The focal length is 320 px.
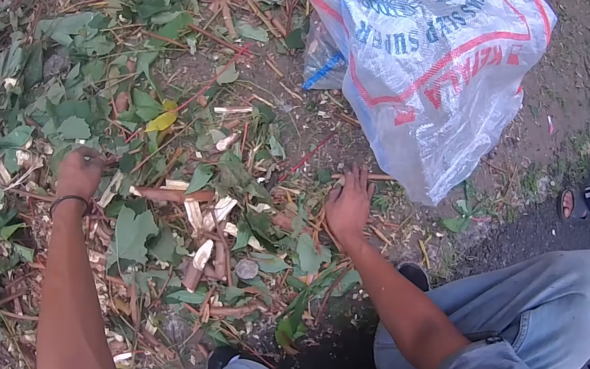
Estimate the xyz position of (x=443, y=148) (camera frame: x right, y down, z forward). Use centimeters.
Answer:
(22.6, -5.3, 45.0)

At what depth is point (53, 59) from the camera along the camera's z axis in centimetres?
53.6

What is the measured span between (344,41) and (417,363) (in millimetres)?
475

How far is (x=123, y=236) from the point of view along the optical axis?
20.01 inches

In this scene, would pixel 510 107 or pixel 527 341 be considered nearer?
pixel 527 341

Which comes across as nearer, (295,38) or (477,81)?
(477,81)

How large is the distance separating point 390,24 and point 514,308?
1.363ft

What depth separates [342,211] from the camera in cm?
59.6

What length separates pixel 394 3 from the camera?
0.409m

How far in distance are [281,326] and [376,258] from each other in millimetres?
251

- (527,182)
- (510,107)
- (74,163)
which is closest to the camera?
(74,163)

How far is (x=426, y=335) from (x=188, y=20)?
0.747m

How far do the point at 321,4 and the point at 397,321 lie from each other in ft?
1.529

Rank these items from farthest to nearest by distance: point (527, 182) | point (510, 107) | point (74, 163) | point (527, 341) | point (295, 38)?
point (527, 182), point (295, 38), point (510, 107), point (74, 163), point (527, 341)

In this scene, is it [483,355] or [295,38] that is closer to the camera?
[483,355]

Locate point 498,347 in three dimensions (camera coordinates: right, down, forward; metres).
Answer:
(0.210, 0.170, 0.251)

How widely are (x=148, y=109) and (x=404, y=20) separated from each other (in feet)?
1.602

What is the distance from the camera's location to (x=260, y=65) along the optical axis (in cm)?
68.6

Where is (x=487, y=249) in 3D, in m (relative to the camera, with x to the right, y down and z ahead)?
(0.490, 0.171, 0.701)

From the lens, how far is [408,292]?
1.339 ft

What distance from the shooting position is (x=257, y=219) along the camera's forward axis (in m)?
0.566

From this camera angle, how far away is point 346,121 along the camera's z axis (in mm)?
690

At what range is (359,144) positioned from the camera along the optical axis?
2.273 feet
